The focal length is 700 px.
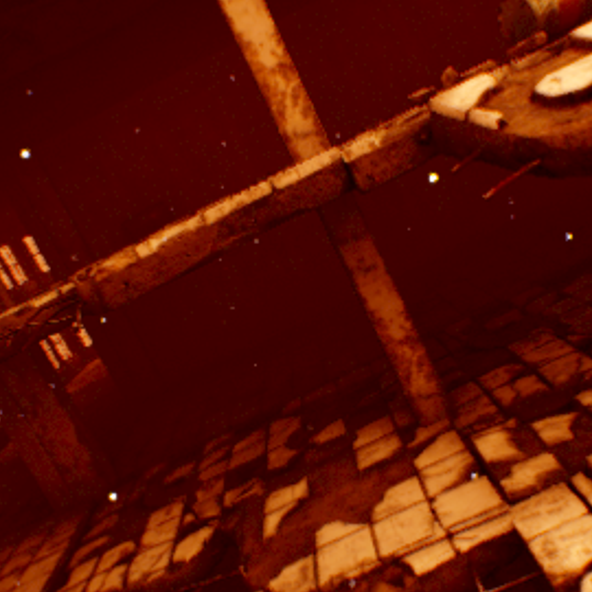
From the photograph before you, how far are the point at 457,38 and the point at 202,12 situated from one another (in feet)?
19.4

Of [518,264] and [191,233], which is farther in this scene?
[518,264]

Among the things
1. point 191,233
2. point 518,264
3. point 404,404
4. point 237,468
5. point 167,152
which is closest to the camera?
point 191,233

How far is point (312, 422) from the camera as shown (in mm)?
9537

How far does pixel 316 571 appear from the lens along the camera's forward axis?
589cm

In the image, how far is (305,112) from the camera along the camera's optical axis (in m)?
6.95

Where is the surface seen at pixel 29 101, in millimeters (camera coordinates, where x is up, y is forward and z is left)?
(2923, 10871, 4045)

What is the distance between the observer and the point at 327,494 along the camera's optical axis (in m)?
7.25

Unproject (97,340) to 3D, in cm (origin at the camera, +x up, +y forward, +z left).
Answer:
(-101, 1523, 429)

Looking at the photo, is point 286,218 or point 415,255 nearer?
point 286,218

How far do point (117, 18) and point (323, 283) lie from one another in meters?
7.37

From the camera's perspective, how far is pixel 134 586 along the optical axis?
7457 mm

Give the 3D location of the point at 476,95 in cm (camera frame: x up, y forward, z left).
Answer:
(128, 456, -116)

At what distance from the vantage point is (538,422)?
6.52 meters

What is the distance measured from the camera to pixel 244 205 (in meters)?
5.14

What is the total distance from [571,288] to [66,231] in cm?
1012

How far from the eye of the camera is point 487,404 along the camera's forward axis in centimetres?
743

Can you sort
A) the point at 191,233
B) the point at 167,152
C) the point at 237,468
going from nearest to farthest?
the point at 191,233
the point at 237,468
the point at 167,152

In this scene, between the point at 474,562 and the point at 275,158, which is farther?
the point at 275,158

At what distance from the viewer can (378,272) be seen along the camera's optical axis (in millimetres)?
7238

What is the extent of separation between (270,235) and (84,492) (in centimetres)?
665

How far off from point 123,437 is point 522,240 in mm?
8238

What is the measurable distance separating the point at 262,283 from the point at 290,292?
2.10 feet
